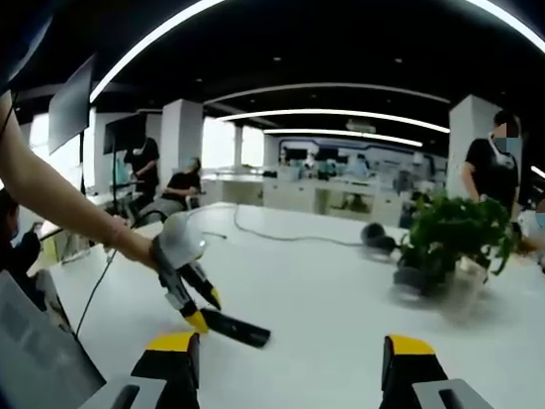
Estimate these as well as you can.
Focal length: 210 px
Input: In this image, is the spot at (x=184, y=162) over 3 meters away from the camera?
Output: Yes
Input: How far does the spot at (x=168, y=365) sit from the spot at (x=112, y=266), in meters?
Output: Approximately 0.637 meters
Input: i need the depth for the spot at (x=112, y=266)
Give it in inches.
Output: Approximately 19.5 inches
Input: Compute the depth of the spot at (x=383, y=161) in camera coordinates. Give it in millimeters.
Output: Approximately 4854 millimeters
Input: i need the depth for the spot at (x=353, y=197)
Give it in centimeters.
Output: Approximately 423.5 centimeters
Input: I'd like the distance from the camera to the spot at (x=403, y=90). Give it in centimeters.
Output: Approximately 261.1 centimeters
